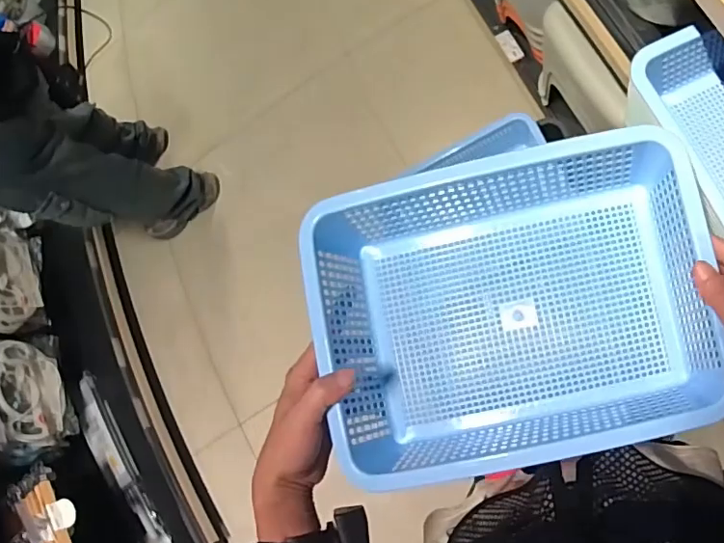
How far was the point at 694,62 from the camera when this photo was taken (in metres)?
0.501

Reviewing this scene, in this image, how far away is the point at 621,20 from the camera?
0.685 metres

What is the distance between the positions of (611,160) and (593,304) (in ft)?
0.412

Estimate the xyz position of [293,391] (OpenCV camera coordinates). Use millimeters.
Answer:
(-61, 98, 495)

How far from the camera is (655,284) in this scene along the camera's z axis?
18.21 inches

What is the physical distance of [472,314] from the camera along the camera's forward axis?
51.3 cm

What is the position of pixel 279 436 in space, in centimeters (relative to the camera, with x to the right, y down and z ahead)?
(-7.4, 13.1, 47.6)

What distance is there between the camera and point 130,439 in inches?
66.73

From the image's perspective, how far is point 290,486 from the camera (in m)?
0.482

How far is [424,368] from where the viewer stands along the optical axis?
0.524m

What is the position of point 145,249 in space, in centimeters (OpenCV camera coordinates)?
(-76.1, -7.2, 195.4)

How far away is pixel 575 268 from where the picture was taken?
487 mm

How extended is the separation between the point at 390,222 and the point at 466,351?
0.131m

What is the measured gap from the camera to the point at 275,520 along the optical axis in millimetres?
467
